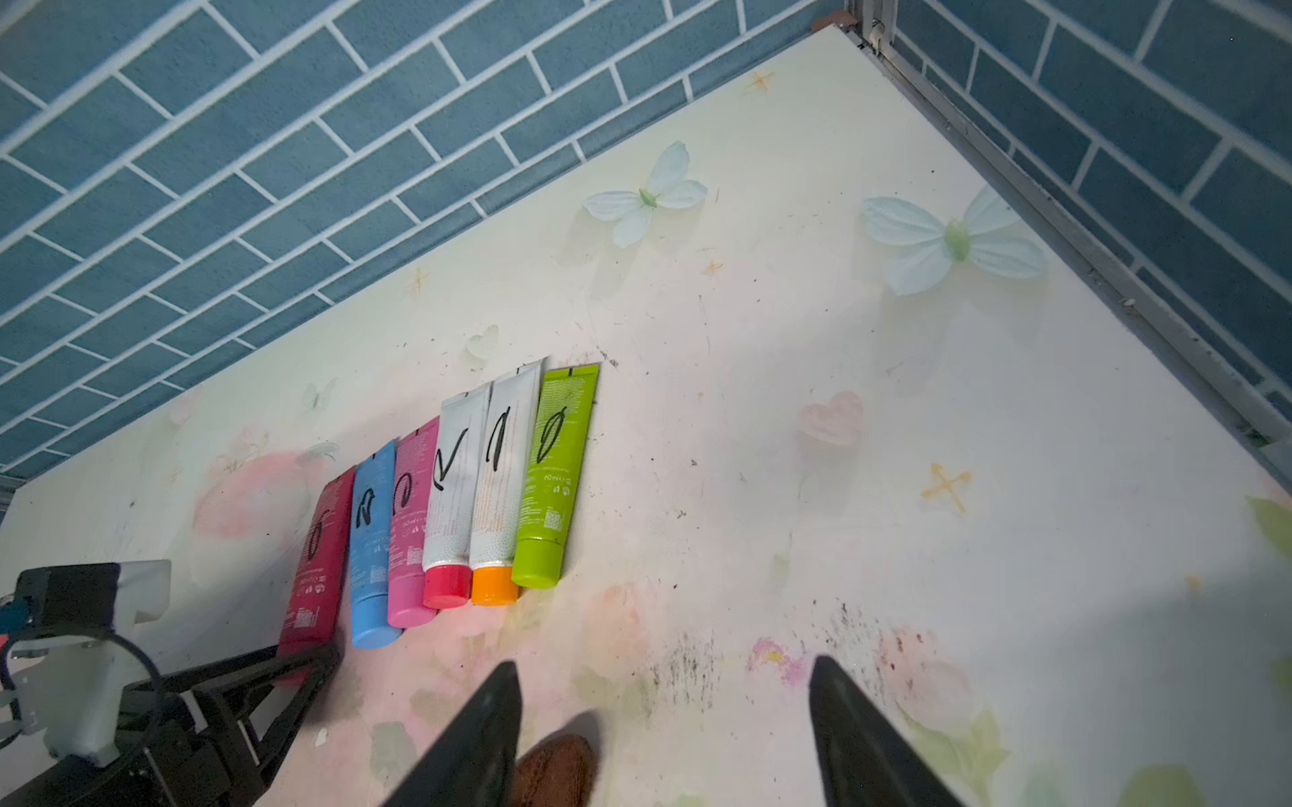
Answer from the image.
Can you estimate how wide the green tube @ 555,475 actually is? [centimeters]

Close to 3.6 cm.

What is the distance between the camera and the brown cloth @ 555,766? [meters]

0.247 m from the camera.

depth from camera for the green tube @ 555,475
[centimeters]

Maybe 30.5 cm.

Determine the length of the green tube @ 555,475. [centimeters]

I'd guess 15.3 cm.

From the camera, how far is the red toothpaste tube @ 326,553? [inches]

The depth is 13.8 in.

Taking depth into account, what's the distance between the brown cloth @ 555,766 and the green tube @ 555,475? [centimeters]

roughly 15.3 cm

